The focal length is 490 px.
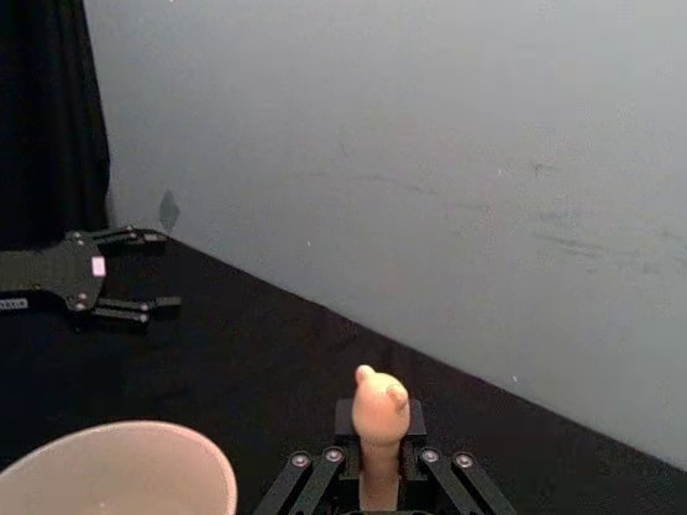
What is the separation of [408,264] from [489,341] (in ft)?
0.383

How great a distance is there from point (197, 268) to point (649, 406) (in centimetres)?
58.2

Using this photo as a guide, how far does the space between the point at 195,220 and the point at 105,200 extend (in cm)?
30.4

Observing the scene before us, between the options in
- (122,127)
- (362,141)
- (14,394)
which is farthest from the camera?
(122,127)

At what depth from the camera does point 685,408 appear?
378 millimetres

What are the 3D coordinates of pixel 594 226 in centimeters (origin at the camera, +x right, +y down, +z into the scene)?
(20.6, -2.5, 39.2)

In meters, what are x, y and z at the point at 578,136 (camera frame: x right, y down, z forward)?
(0.189, -0.097, 0.384)

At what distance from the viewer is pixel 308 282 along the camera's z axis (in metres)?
0.644

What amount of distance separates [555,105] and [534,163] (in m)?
0.050

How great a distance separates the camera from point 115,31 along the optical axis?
0.811 m

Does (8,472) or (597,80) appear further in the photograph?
(597,80)

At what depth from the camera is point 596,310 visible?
0.407 metres

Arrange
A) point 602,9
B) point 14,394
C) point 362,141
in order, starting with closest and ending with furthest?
point 602,9
point 14,394
point 362,141

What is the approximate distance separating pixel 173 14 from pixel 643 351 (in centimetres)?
71.7

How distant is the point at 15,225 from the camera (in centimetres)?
90.2

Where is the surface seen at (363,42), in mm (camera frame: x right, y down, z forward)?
(21, -221, 498)

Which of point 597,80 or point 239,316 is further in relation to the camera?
point 239,316

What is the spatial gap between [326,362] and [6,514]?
29.4cm

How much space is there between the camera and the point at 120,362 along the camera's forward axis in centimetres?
48.8

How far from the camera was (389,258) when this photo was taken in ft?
1.783

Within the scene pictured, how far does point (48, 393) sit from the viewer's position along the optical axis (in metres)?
0.437

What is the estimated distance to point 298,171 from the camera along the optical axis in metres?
0.607
